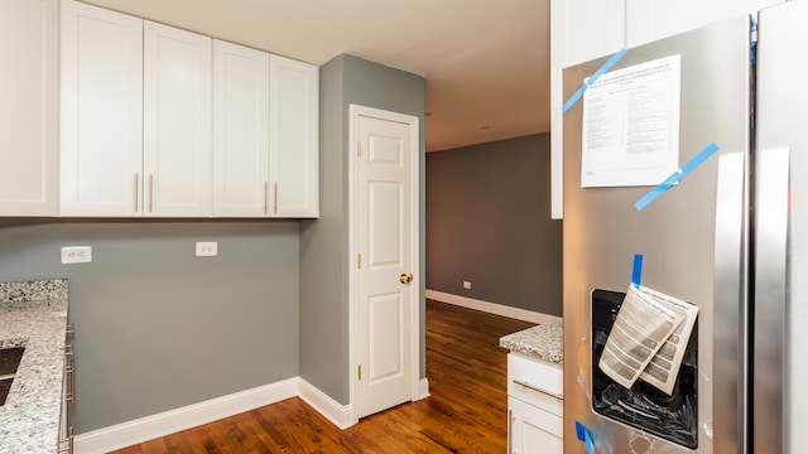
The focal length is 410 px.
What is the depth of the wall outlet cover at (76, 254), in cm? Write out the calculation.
Opposite edges: (60, 254), (92, 253)
Physical size ≈ 17.9 cm
Size in the image = √((92 − 60)² + (254 − 253)²) = 32 px
Distance from the camera = focal length × physical size / size in the image = 410 × 17.9 / 32 = 229.3 cm
